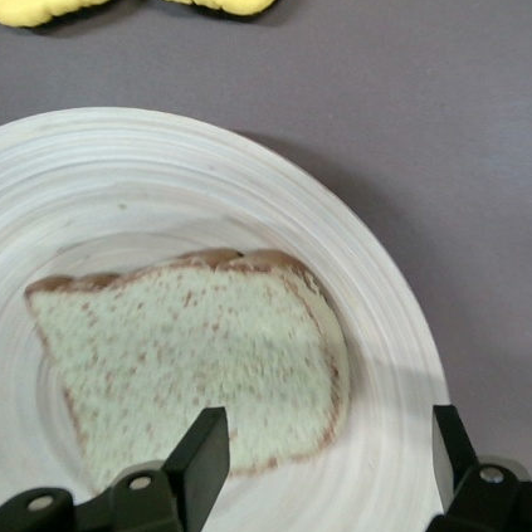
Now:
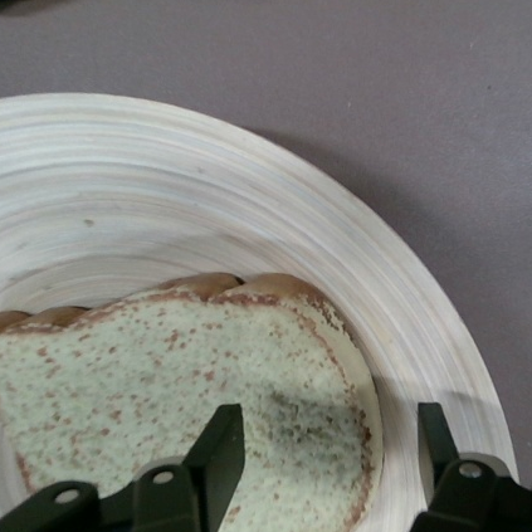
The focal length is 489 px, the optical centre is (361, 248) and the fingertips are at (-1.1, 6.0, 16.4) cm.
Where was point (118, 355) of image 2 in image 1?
[145, 309]
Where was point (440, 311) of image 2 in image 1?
[395, 283]
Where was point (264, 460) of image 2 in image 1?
[257, 392]
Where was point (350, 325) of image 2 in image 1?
[325, 289]
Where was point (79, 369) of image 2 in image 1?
[114, 320]
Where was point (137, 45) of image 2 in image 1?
[160, 64]
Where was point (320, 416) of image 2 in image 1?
[300, 358]
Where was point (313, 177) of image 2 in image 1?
[297, 176]
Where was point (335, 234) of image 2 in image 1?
[314, 220]
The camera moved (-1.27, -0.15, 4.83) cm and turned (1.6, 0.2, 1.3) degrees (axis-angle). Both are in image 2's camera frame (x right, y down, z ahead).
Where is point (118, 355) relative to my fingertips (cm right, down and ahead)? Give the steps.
Match in image 1: (145, 309)
Lens distortion: small
With the camera's turn undone = (145, 309) rotated by (-1.6, -0.2, -1.3) degrees = (144, 328)
Disparity in y = 328 - 355 = -27 px
Pixels from centre = 328 - 248 = 80 px
Depth = (focal length * move down - pixels from centre * move ahead) / disparity = (489 * (-0.15) - 80 * 4.83) / (-27) = (-73.35 - 386.4) / (-27) = -459.75 / (-27) = 17.0 cm
Right of the camera = (x - centre x) * depth / focal length = (118 - 361) * 17.0 / 489 = -8.4 cm
Down from the camera = (y - centre y) * depth / focal length = (355 - 248) * 17.0 / 489 = 3.7 cm
Offset = (right, down, depth) - fingertips = (-8.4, 3.7, 17.0) - (-1.1, 6.0, 16.4) = (-7.3, -2.3, 0.6) cm
Is that point where the fingertips would close? no
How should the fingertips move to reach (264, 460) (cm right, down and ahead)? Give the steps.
Match in image 1: (257, 392)
Lens distortion: small
With the camera's turn undone = (257, 392) rotated by (-1.6, -0.2, -1.3) degrees = (258, 409)
Disparity in y = 409 - 460 = -51 px
Pixels from centre = 409 - 248 = 161 px
Depth = (focal length * move down - pixels from centre * move ahead) / disparity = (489 * (-0.15) - 161 * 4.83) / (-51) = (-73.35 - 777.63) / (-51) = -850.98 / (-51) = 16.7 cm
Right of the camera = (x - centre x) * depth / focal length = (264 - 361) * 16.7 / 489 = -3.3 cm
Down from the camera = (y - centre y) * depth / focal length = (460 - 248) * 16.7 / 489 = 7.2 cm
Offset = (right, down, depth) - fingertips = (-3.3, 7.2, 16.7) - (-1.1, 6.0, 16.4) = (-2.2, 1.2, 0.3) cm
Is that point where the fingertips would close? maybe
